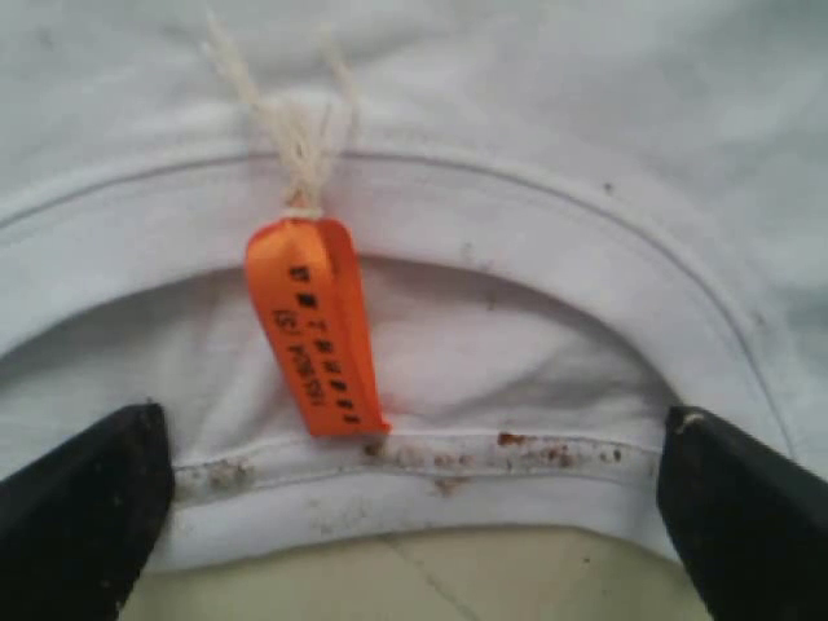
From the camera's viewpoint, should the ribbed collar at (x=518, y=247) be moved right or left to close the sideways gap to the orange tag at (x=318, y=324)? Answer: left
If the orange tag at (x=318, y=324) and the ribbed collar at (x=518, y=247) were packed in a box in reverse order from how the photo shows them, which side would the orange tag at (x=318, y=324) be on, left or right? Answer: right
